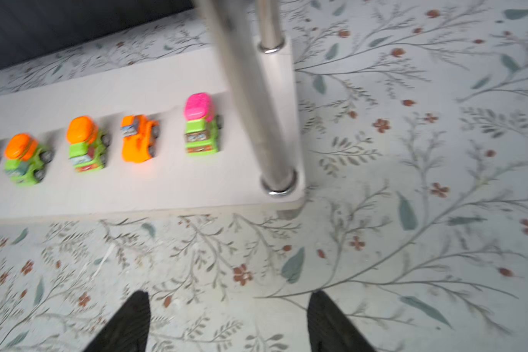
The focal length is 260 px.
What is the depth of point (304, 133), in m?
0.303
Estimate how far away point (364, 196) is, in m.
0.251
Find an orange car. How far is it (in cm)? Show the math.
Location: (139, 128)
Edge pixels: (140, 114), (140, 162)
Apparent size = 162 − 114 = 48 px
Real size ≈ 4.6 cm
Distance from the camera = focal length × real size ÷ apparent size = 260 × 4.6 ÷ 48 = 24.9 cm
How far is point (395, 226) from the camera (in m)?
0.232
